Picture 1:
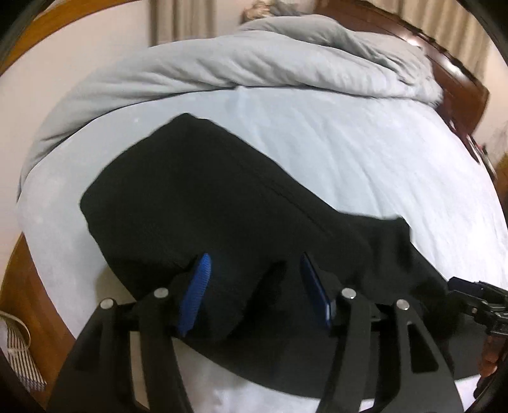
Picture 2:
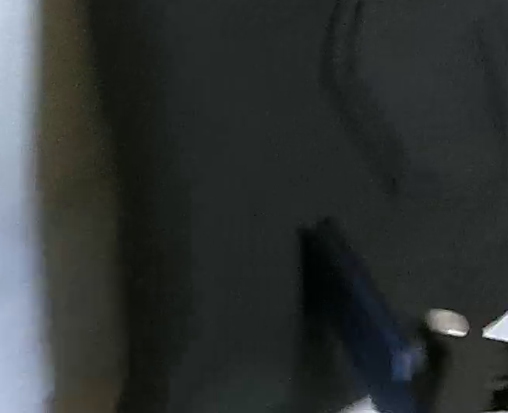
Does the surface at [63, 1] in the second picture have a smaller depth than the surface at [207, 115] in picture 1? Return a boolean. True
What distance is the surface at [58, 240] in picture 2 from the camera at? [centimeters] 11.8 cm.
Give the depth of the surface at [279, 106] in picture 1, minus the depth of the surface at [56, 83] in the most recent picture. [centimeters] 24.2 cm.
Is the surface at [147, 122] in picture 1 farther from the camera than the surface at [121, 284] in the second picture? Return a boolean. True
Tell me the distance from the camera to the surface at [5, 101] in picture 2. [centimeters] 11.7 cm.
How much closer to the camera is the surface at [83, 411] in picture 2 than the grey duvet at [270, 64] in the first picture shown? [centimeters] 25.3 cm.
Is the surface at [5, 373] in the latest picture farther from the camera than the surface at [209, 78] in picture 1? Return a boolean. False
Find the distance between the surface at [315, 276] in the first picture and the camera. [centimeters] 9.4 cm.
